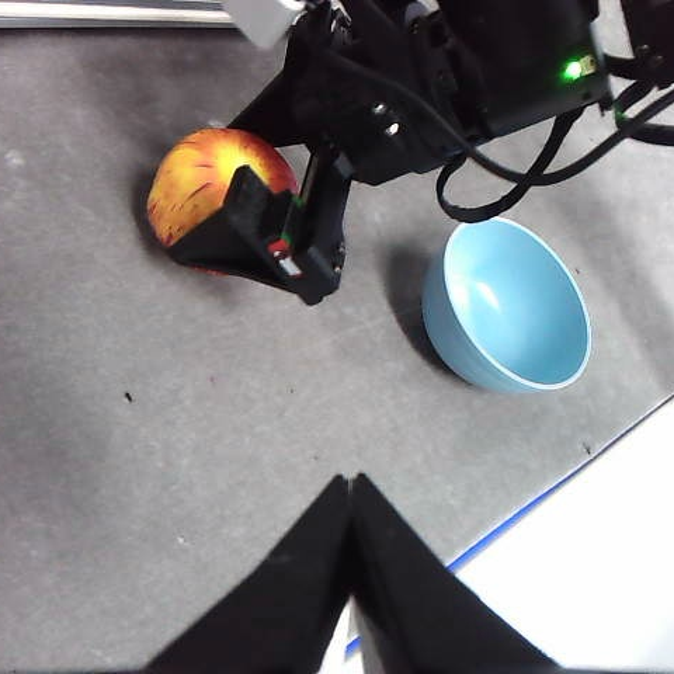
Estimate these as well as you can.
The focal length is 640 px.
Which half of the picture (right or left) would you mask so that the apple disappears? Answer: left
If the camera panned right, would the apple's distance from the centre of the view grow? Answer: yes
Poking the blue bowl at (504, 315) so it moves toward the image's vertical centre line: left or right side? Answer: right
